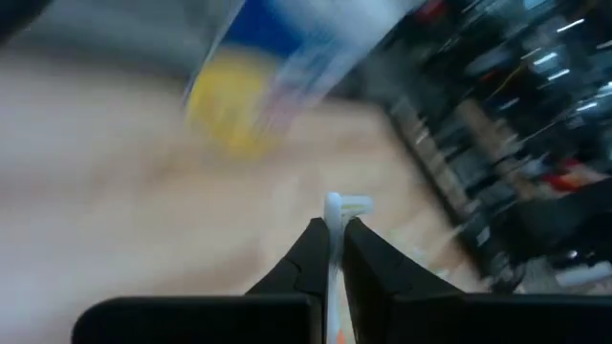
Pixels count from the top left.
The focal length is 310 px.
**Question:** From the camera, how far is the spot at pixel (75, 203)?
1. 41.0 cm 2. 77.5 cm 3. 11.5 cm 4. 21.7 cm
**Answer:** 4

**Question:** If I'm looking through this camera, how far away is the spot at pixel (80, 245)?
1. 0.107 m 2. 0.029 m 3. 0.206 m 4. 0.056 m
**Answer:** 3

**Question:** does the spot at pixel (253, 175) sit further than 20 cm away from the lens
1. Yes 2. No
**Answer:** 1

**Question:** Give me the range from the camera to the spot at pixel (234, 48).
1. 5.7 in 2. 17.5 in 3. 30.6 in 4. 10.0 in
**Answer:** 4

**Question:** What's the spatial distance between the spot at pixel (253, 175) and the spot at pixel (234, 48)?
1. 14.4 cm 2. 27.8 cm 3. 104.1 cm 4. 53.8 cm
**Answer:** 1

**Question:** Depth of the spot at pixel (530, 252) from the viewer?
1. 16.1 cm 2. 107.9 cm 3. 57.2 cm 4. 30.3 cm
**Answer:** 3

